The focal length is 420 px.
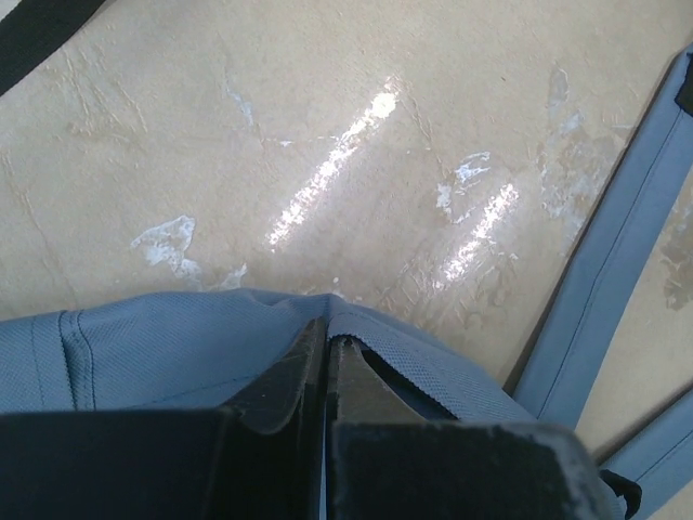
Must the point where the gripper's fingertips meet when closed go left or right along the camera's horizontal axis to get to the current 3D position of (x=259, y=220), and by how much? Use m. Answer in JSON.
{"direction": "left", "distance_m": 0.042}

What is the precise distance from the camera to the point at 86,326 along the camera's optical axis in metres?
0.19

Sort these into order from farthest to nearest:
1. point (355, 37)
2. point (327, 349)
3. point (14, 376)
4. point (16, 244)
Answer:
point (355, 37)
point (16, 244)
point (14, 376)
point (327, 349)

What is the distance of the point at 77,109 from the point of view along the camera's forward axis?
0.686 feet

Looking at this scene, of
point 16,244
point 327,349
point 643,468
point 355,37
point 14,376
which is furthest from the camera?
point 643,468

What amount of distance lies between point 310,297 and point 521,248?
13.0 cm

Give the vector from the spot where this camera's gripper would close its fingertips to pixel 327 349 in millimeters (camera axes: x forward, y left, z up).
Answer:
(-28, -1, 0)

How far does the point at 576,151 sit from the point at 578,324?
107mm

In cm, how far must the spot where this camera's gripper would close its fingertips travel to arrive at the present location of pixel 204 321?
7.7

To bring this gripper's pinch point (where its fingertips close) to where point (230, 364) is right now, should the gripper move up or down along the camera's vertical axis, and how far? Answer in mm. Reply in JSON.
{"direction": "down", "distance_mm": 23}

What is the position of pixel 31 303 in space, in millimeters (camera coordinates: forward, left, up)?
(204, 157, -20)

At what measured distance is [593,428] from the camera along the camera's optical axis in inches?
10.14

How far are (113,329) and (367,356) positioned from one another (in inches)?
5.10

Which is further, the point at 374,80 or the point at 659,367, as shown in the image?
the point at 659,367

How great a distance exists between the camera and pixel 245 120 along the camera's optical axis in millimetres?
224

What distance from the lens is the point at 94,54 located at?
0.692 ft

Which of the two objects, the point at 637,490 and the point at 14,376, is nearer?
the point at 14,376

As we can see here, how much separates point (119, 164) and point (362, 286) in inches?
5.52

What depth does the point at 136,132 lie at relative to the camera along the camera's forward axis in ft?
0.70

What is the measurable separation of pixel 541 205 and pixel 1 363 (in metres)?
0.29

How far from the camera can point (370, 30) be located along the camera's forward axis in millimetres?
237

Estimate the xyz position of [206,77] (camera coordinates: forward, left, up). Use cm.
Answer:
(22.1, 7.8, 9.8)

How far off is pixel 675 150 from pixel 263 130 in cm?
26.0

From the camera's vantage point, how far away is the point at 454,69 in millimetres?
246

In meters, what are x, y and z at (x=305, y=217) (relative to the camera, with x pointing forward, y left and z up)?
(0.229, 0.026, 0.025)

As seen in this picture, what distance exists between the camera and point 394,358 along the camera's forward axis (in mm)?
125
